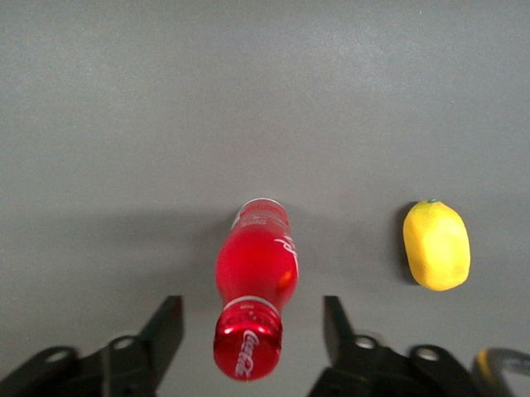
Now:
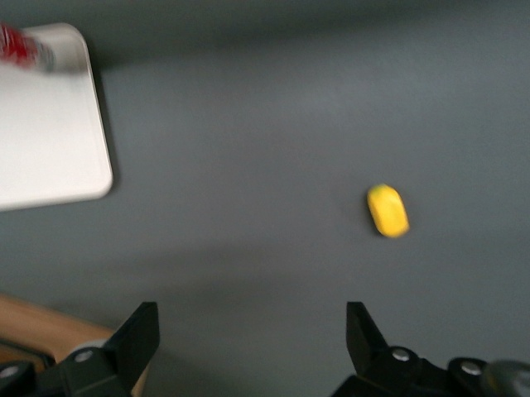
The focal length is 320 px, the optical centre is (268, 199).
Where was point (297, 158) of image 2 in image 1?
[290, 131]
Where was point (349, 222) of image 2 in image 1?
[364, 254]
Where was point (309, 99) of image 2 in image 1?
[326, 24]
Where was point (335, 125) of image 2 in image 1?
[367, 80]
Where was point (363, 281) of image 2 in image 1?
hidden
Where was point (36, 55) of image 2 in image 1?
out of view
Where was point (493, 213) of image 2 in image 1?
out of view
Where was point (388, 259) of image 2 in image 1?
[417, 321]
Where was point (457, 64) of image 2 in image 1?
out of view
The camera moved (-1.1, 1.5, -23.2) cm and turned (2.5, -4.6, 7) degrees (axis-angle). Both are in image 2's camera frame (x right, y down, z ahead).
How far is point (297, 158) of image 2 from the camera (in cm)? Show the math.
Match in image 1: (290, 131)
Lens distortion: small
With the camera's turn undone = (290, 131) rotated by (-2.5, 4.6, -7) degrees = (308, 141)
Disparity in y = 141 - 158 = -17 px
Pixels from centre = 141 - 199 = -58 px
Depth = (focal length · move down - pixels from centre · move ahead) / disparity = (320 · 1.5 - (-58) · (-23.2)) / (-17) = (480 - 1345.6) / (-17) = -865.6 / (-17) = 50.9 cm
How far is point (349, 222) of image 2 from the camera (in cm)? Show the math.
Match in image 1: (364, 254)
Lens distortion: small
With the camera's turn undone = (364, 254) rotated by (-2.5, 4.6, -7) degrees = (401, 256)
Disparity in x = 401 - 349 = 52 px
Pixels from centre = 401 - 268 = 133 px
Depth = (focal length · move right - pixels from centre · move ahead) / disparity = (320 · (-1.1) - 133 · (-23.2)) / 52 = (-352 - (-3085.6)) / 52 = 2733.6 / 52 = 52.6 cm
